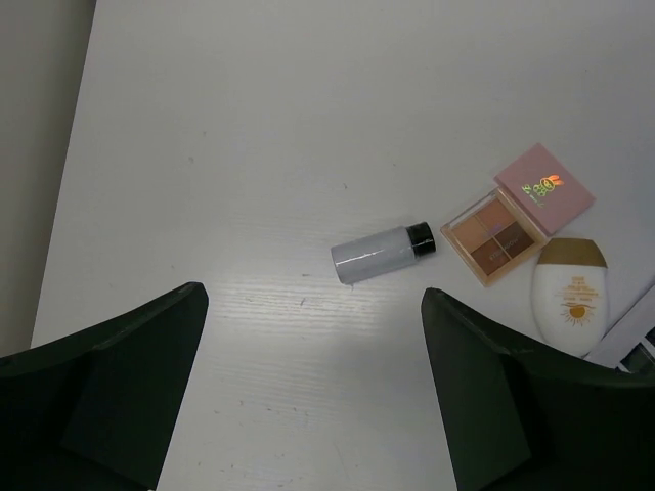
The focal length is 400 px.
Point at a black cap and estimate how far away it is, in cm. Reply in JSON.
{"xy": [422, 237], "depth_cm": 35.2}
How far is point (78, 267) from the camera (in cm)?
42.8
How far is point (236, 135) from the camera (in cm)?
42.7
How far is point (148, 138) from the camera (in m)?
0.443
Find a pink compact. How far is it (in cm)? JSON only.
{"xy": [501, 230], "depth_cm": 36.6}
